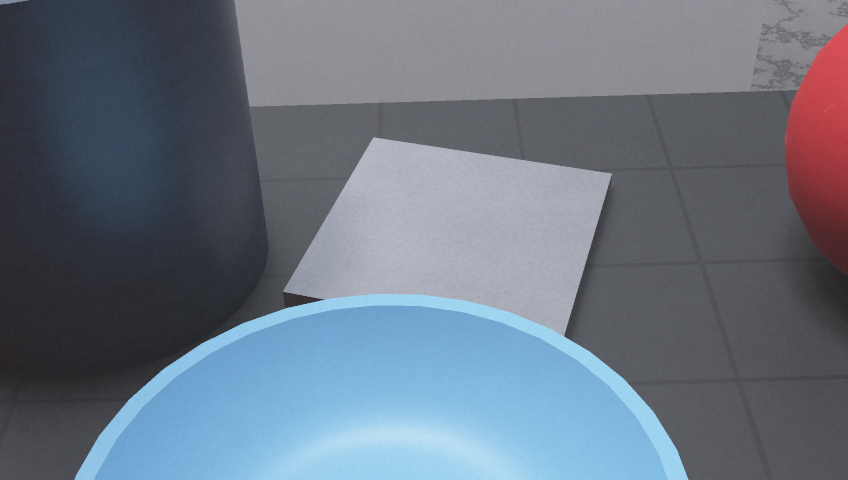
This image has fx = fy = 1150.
The tile at [457, 232] sits 0.245 meters from the camera.
From the lens, the spot at [560, 93] is about 0.650 meters away.
The estimated depth of the spot at [254, 41] from the camera is 0.625 meters.
